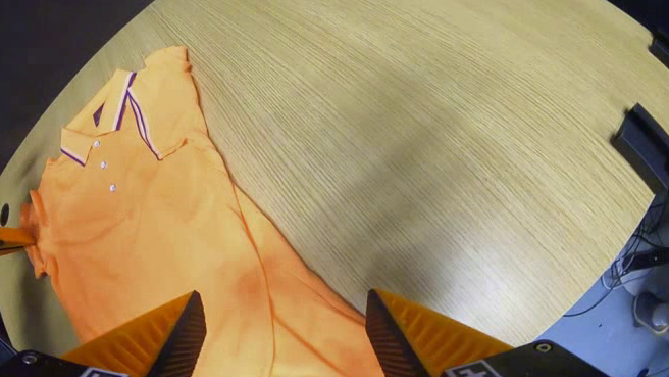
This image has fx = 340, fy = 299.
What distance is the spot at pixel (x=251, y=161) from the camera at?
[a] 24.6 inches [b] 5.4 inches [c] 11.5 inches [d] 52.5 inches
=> [c]
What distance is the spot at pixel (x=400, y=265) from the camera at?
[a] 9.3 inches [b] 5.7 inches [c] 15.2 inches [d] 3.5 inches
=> [a]
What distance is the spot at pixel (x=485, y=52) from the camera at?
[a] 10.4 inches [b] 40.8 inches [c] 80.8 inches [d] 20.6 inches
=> [a]
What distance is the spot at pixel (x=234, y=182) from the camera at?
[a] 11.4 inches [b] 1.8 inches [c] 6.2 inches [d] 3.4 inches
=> [a]
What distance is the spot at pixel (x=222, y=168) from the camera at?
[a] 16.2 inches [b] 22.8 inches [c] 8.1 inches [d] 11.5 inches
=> [d]
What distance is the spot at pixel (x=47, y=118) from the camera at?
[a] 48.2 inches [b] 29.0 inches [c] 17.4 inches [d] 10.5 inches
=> [c]
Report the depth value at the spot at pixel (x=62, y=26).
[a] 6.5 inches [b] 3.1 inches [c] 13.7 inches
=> [c]
